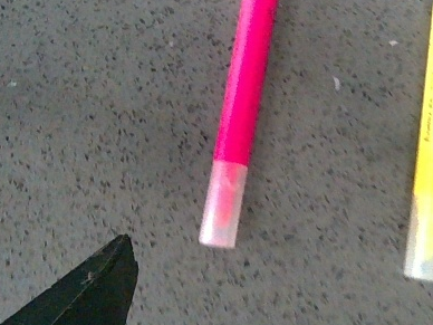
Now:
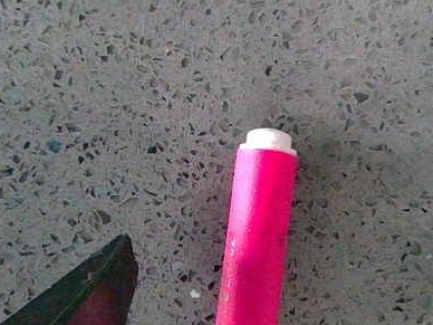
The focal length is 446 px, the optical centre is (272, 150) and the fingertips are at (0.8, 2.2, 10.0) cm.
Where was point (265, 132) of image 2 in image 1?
out of view
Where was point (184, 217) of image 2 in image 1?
[216, 11]
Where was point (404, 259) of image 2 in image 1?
[341, 39]
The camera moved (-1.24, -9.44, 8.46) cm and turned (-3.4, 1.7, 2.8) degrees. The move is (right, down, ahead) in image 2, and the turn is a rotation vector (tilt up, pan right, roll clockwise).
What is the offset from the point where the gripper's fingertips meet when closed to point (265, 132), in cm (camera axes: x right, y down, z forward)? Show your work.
In image 1: out of view, so can't triangulate
Estimated depth ≈ 11.2 cm
Right of the camera = (x − centre x) × depth ÷ focal length = (265 − 272) × 11.2 ÷ 446 = -0.2 cm
Down from the camera = (y − centre y) × depth ÷ focal length = (132 − 150) × 11.2 ÷ 446 = -0.5 cm
From the fingertips = (right, down, depth) − fingertips = (-0.2, -0.5, 11.2) − (0.8, 2.2, 10.0) = (-1.0, -2.7, 1.2) cm
Between the fingers? no
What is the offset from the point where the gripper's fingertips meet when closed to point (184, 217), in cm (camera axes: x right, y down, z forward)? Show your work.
In image 1: (216, 11)
Lens distortion: small
With the camera's turn undone = (216, 11) rotated by (3.4, -1.7, -2.8) degrees = (194, -16)
Parallax in y = -16 − 217 = -233 px
Pixels from centre = -16 − 150 = -166 px
Depth = (focal length × move down − pixels from centre × move ahead) ÷ parallax = (446 × (-9.44) − (-166) × 8.46) ÷ (-233) = (-4210.24 − (-1404.36)) ÷ (-233) = -2805.88 ÷ (-233) = 12.0 cm
Right of the camera = (x − centre x) × depth ÷ focal length = (184 − 272) × 12.0 ÷ 446 = -2.4 cm
Down from the camera = (y − centre y) × depth ÷ focal length = (217 − 150) × 12.0 ÷ 446 = 1.8 cm
From the fingertips = (right, down, depth) − fingertips = (-2.4, 1.8, 12.0) − (0.8, 2.2, 10.0) = (-3.2, -0.4, 2.0) cm
Between the fingers? no
